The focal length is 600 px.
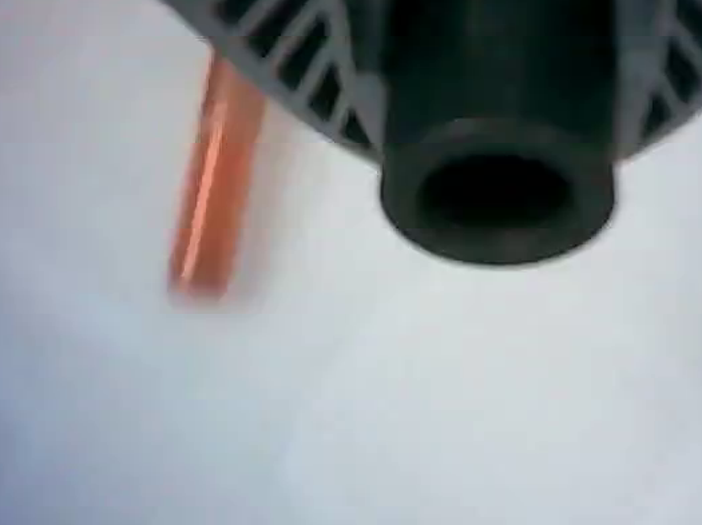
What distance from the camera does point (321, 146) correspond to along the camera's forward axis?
22.9cm

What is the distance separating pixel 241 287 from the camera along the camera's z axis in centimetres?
25.4

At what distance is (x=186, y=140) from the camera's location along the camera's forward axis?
0.775 ft

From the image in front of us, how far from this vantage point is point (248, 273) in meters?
0.25

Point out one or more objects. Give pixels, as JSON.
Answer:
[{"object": "bolt", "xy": [218, 178]}, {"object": "paper", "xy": [484, 458]}, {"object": "sleeve", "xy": [498, 151]}]

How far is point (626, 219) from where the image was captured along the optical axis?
0.722ft
